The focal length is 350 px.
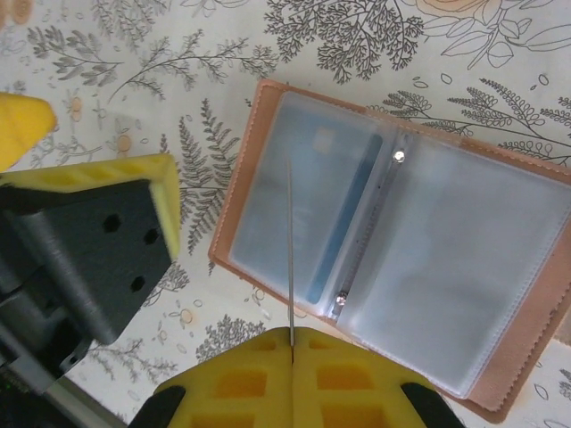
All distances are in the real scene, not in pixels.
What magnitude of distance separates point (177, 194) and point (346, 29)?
4.34 inches

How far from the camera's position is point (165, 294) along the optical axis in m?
0.23

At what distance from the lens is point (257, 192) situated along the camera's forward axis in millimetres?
182

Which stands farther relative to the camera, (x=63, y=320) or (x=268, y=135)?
(x=268, y=135)

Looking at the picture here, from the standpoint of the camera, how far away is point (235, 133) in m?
0.19

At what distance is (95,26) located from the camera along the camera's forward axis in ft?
0.78

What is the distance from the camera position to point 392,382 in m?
0.06

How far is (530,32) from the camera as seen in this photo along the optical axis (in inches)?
5.25

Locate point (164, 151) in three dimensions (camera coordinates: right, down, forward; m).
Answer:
(-0.078, -0.039, 0.218)

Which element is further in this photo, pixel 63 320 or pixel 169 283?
pixel 169 283

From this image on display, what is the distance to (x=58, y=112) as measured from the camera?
263mm

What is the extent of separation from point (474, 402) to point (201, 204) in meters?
0.17

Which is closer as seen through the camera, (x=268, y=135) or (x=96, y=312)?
(x=96, y=312)

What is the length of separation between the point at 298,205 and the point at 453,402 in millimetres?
112

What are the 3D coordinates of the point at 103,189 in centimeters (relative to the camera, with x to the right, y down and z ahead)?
(-5.3, -0.7, 9.9)

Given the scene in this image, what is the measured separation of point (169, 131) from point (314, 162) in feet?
0.34

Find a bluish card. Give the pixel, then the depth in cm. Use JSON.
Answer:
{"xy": [352, 209], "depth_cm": 15.9}

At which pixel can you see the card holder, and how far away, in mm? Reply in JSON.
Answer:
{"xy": [464, 267], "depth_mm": 148}

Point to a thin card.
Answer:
[290,241]

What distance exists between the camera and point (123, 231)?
105 mm
